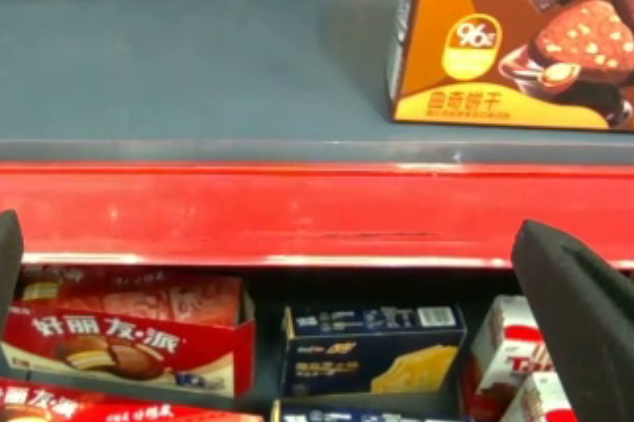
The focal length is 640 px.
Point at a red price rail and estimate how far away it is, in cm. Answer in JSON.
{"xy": [189, 207], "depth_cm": 25.4}
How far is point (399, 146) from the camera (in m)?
0.243
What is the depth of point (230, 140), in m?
0.248
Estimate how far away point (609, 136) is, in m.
0.245
